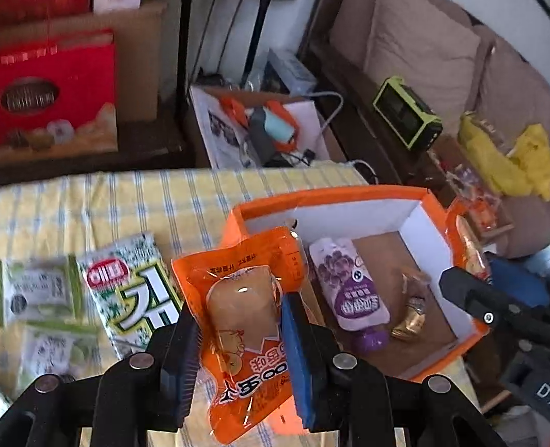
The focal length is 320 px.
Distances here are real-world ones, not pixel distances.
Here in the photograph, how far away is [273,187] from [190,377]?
12.33 inches

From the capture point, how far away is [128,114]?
0.619 m

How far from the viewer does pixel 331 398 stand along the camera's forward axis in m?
0.071

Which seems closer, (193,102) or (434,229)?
(434,229)

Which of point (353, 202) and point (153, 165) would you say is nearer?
point (353, 202)

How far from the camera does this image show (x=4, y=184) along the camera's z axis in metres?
0.451

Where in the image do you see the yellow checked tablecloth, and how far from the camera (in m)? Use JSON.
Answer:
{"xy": [64, 213], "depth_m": 0.270}

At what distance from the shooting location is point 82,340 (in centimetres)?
20.6

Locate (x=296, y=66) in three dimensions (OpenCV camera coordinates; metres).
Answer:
(0.075, -0.485, 0.902)

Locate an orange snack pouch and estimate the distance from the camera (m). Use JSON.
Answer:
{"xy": [245, 326], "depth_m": 0.106}

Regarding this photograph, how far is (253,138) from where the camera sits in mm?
688

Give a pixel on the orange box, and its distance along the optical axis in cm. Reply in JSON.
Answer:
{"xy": [348, 203], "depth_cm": 31.4}

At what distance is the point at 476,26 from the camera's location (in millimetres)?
940

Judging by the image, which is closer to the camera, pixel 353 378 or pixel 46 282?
pixel 353 378

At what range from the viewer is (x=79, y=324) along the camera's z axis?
218 millimetres

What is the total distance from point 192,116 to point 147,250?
0.450m

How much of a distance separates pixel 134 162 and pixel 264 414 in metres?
0.584

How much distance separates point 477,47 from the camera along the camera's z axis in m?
0.917

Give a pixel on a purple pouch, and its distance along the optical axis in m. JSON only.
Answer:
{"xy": [353, 296], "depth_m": 0.290}

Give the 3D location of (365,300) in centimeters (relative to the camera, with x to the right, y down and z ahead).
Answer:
(8.6, 7.2, 28.8)

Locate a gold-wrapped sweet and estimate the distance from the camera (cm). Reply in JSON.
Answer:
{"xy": [412, 311], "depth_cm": 30.0}

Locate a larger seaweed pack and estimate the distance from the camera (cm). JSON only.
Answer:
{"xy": [131, 290], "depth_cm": 24.0}

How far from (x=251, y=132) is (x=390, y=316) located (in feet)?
1.697
